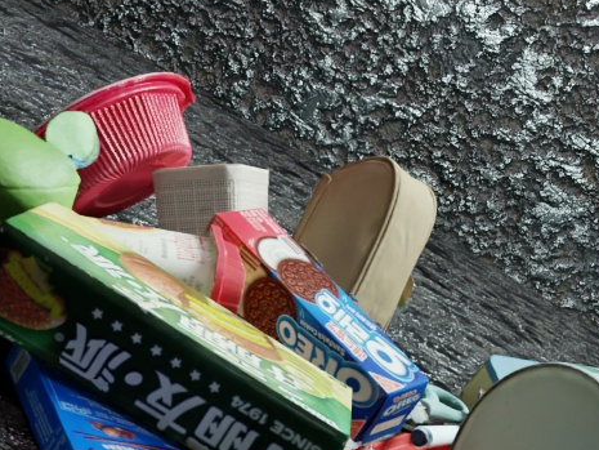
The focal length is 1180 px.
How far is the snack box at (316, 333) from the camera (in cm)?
90.3
